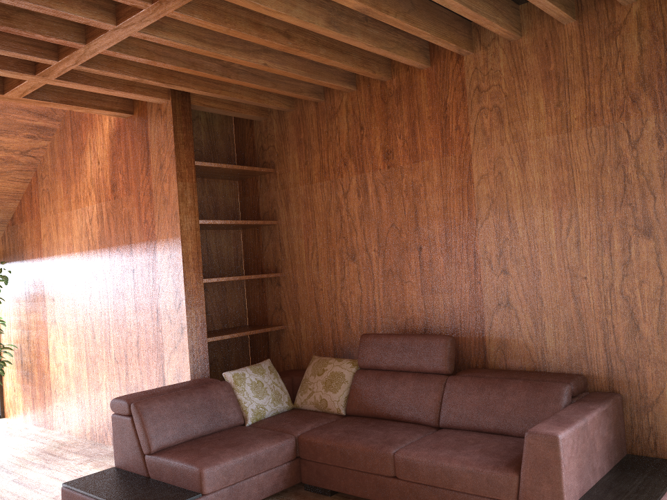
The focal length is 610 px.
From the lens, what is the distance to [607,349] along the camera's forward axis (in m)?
2.95

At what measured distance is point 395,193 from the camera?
376 centimetres

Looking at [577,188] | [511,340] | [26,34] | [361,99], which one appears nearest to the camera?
[26,34]

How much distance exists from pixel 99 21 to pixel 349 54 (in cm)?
137

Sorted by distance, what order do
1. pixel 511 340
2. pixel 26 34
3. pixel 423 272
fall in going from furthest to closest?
pixel 423 272
pixel 511 340
pixel 26 34

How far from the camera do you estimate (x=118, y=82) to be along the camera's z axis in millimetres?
3594

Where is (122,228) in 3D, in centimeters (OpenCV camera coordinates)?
(-146, -15, 426)

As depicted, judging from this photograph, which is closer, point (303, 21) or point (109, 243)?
point (303, 21)

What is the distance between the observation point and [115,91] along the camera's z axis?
359 cm

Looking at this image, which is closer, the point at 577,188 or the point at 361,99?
the point at 577,188

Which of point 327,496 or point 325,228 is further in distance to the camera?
point 325,228

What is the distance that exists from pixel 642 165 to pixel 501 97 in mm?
817

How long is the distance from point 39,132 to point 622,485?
4586 mm

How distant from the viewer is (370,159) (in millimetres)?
3873

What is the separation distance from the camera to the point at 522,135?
10.5 ft

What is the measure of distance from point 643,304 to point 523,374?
66 centimetres

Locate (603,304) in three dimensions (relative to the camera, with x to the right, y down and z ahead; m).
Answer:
(1.31, 0.27, 2.96)

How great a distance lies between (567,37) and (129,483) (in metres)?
3.09

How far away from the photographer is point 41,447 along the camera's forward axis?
15.0ft

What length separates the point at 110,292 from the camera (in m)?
4.39

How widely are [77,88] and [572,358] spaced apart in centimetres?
306

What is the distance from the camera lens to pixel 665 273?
9.11 feet

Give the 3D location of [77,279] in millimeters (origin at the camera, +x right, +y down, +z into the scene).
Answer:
(-1961, 225, 4712)
